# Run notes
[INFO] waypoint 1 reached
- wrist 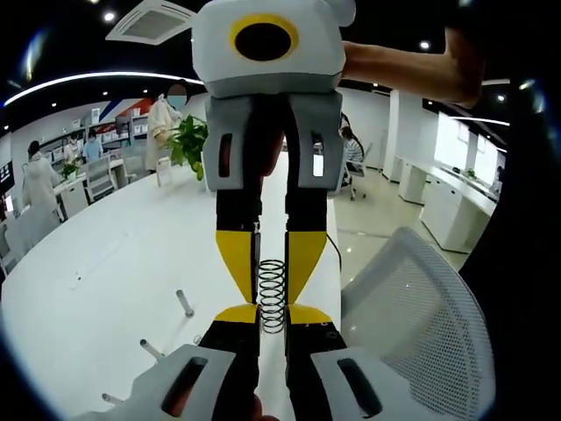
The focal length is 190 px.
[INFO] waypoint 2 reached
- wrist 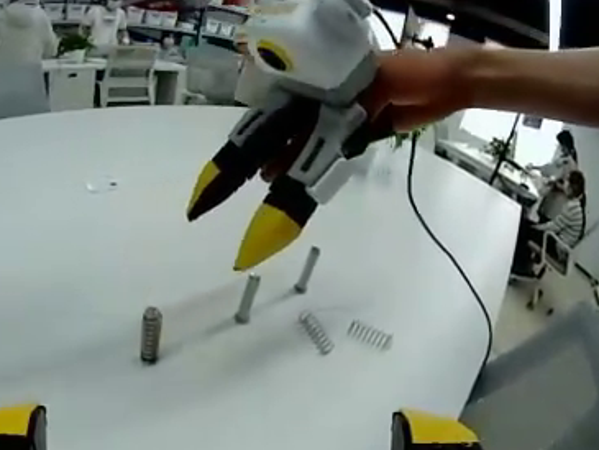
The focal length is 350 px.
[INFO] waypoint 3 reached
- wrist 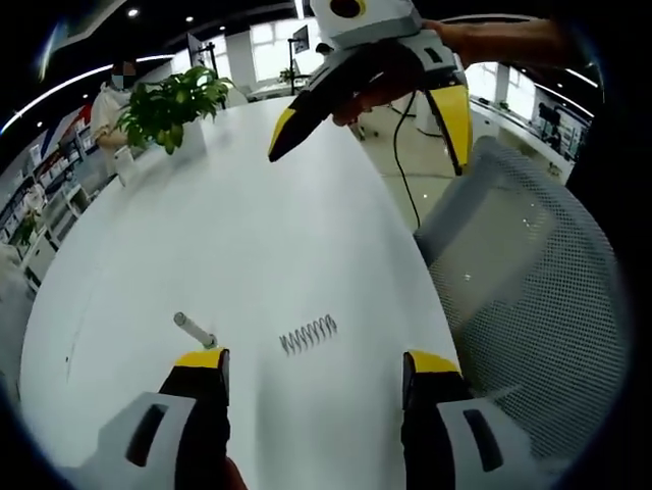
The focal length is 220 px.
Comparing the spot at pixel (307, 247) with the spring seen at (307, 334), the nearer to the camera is the spring seen at (307, 334).
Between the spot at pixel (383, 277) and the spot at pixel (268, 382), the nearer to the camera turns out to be the spot at pixel (268, 382).
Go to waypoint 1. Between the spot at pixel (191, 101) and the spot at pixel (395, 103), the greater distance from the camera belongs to the spot at pixel (191, 101).
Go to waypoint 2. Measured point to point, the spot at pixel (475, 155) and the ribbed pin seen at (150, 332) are three hundred eighty-seven centimetres apart.
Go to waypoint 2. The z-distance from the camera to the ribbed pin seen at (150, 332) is twenty-four centimetres.
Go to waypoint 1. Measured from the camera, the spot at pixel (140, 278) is thirty centimetres away.
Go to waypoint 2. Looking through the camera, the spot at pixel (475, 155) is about three hundred forty centimetres away.
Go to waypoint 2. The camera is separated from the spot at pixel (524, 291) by two hundred seventy-four centimetres.
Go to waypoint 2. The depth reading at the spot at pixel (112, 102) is two hundred sixty centimetres.
